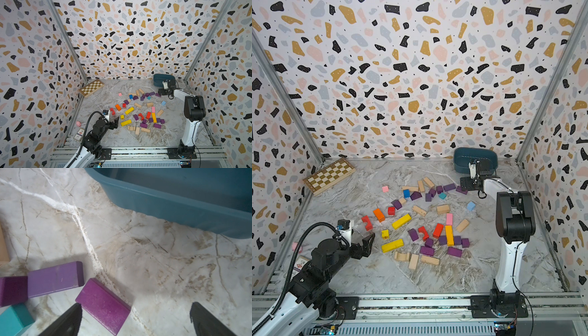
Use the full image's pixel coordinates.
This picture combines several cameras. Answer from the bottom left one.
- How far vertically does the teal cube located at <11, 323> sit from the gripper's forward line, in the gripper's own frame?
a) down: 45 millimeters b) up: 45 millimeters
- a
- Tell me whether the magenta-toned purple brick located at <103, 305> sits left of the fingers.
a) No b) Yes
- b
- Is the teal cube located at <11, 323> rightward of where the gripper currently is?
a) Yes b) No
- b
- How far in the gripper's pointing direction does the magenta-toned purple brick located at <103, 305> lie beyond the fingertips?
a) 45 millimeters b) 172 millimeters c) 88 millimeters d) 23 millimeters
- d
